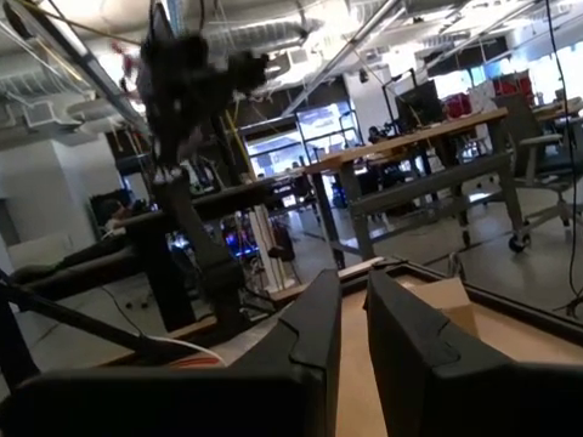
[INFO] distance camera to the surface at (186,119) (m): 0.51
[INFO] more remote of the surface at (406,352) and the surface at (294,100): surface at (294,100)
[INFO] distance camera to the surface at (503,111) (m): 2.71
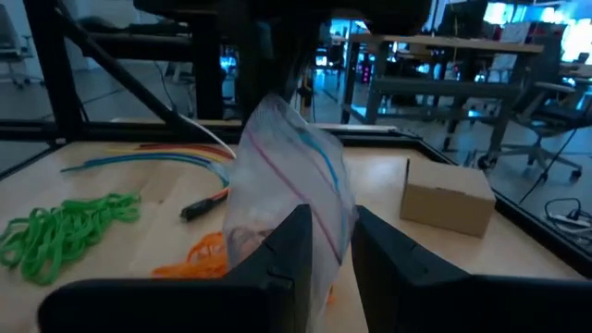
[INFO] distance camera to the surface at (443,169) (m): 0.43
[INFO] more remote of the surface at (74,187) and the surface at (554,81): surface at (554,81)
[INFO] distance camera to the surface at (429,192) (m): 0.37
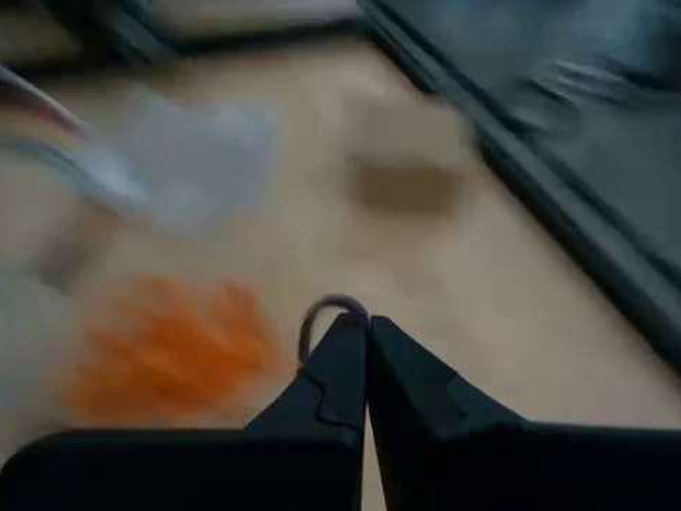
[INFO] distance camera to the surface at (172,205) (m): 0.42
[INFO] more remote of the surface at (622,376) and the surface at (430,94): surface at (430,94)
[INFO] distance camera to the surface at (217,259) (m): 0.39
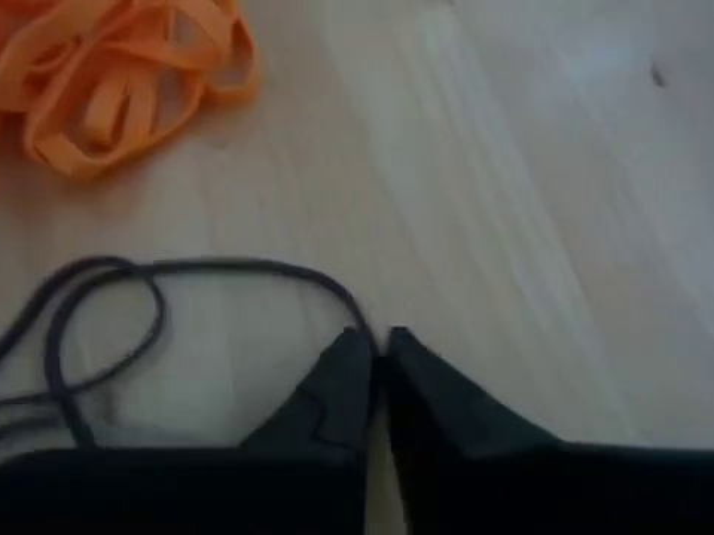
[INFO] distance camera to the surface at (626,406) (m): 0.11
[INFO] more remote of the surface at (496,418) and the surface at (73,140): surface at (73,140)
[INFO] distance camera to the surface at (81,24) (m): 0.11
